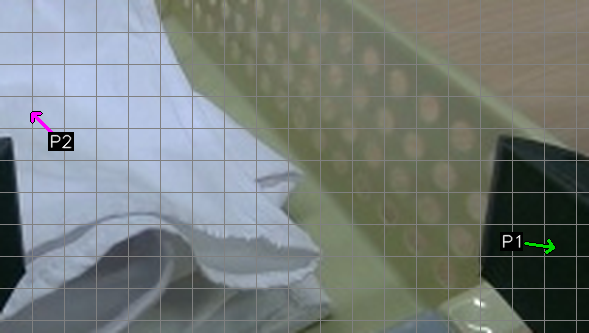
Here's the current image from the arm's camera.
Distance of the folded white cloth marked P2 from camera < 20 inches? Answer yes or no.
yes
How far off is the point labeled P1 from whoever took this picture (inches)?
around 3.5 inches
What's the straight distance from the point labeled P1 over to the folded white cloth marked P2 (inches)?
around 7.5 inches
